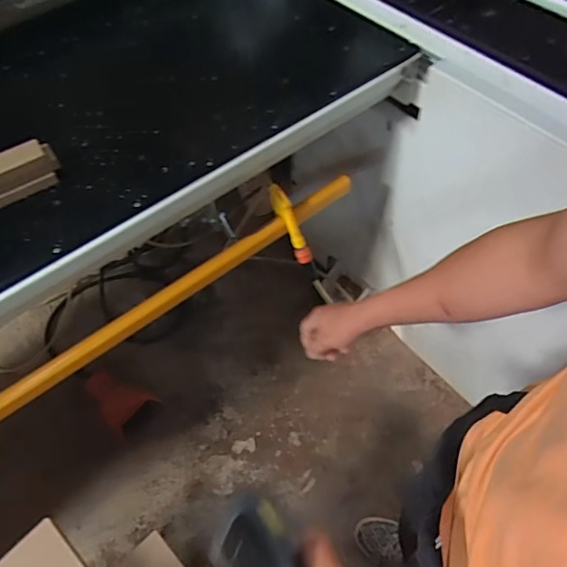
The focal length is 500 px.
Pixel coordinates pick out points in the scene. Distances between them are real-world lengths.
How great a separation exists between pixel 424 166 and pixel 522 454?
2.341 feet

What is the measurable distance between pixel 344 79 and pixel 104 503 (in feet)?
4.250

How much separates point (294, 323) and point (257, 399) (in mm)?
304

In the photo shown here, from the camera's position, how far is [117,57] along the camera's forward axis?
100.4cm

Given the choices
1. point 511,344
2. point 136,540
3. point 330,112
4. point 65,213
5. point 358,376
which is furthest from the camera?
point 358,376

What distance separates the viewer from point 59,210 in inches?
28.65

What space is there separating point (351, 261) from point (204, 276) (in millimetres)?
842

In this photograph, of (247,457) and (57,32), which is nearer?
(57,32)

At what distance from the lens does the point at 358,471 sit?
1429 millimetres

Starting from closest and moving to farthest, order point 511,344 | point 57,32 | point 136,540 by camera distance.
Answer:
point 57,32 → point 511,344 → point 136,540

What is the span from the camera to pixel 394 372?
1579 mm

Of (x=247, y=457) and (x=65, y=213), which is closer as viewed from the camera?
(x=65, y=213)

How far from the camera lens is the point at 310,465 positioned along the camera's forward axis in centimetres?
143.5

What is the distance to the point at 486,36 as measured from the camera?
0.874 meters

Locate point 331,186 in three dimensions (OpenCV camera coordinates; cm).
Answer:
(9.4, -18.9, 98.2)

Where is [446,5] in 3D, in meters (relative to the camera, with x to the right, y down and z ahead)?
(0.299, -0.512, 0.924)

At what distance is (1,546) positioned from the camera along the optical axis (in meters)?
1.417

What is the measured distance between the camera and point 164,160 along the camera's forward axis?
2.500 feet

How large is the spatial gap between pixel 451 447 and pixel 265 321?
3.294 feet

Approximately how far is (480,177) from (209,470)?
107.1cm

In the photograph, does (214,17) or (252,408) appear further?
(252,408)

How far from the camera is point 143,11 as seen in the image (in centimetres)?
98.6

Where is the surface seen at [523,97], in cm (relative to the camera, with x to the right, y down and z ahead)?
(38.0, -29.4, 79.5)
